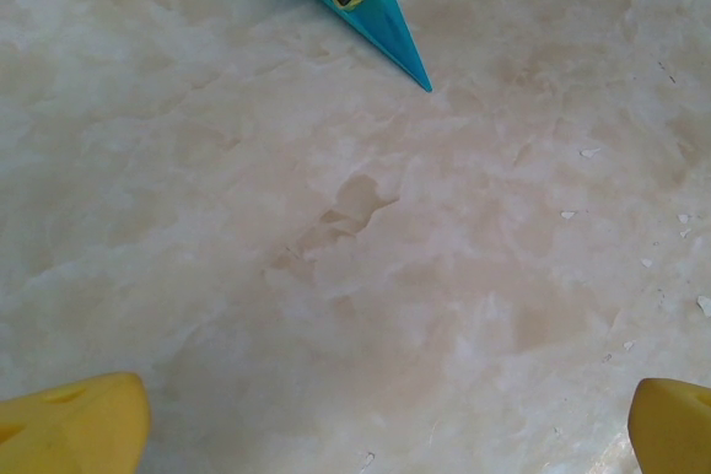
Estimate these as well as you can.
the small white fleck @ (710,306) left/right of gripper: right
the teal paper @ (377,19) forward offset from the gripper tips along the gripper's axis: 263 mm
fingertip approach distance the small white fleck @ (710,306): 166 mm
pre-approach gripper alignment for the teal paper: left: 7 mm / up: 55 mm
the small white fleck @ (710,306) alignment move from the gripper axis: right: 191 mm / down: 96 mm
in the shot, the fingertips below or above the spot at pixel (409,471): above
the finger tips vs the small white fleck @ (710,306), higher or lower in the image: lower
